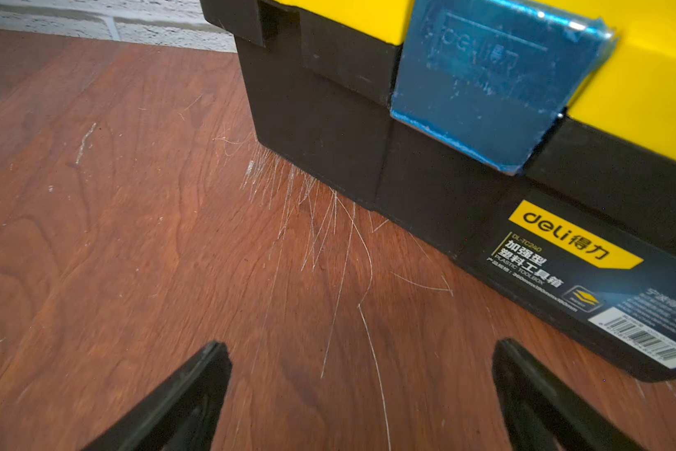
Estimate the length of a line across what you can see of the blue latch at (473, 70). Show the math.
True size ≈ 6.4 cm
Edges: (402, 49), (568, 100)
Apparent size = √((568 - 402)² + (100 - 49)²) = 174 px
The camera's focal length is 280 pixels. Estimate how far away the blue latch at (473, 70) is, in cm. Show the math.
Depth = focal length × true size / apparent size = 280 × 6.4 / 174 = 10.3 cm
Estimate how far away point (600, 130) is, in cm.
9.7
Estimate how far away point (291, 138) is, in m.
0.217
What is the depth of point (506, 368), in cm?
9.3
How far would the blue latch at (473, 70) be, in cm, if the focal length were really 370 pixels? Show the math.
Depth = focal length × true size / apparent size = 370 × 6.4 / 174 = 13.6 cm
